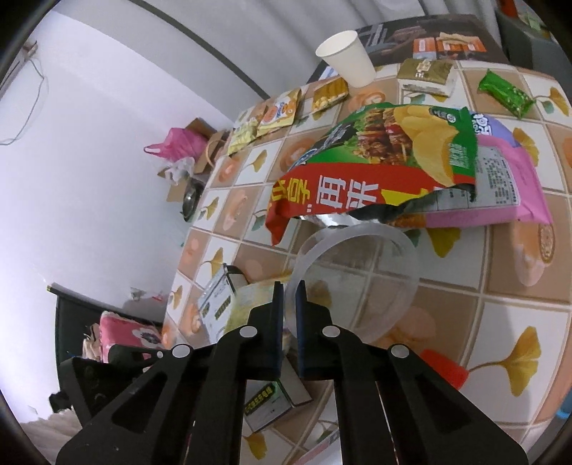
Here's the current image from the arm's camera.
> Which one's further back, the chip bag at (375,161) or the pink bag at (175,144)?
The pink bag
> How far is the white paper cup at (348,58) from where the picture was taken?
22.5 centimetres
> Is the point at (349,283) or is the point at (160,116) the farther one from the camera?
The point at (160,116)
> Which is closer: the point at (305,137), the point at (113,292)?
The point at (305,137)
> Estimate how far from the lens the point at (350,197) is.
11.4 centimetres
